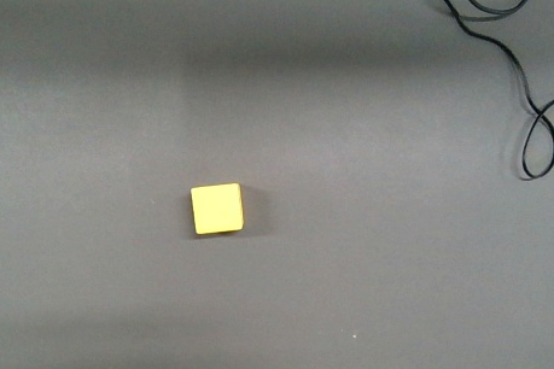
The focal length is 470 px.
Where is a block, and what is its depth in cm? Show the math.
Location: (216, 205)
Edges: (194, 211), (242, 206)
Size in the image = √((242 - 194)² + (211 - 206)²) = 48 px
Physical size ≈ 5.2 cm
Depth = focal length × physical size / size in the image = 470 × 5.2 / 48 = 50.9 cm
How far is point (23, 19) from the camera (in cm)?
53.0
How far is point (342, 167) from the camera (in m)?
0.543
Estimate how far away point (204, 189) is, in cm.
50.2
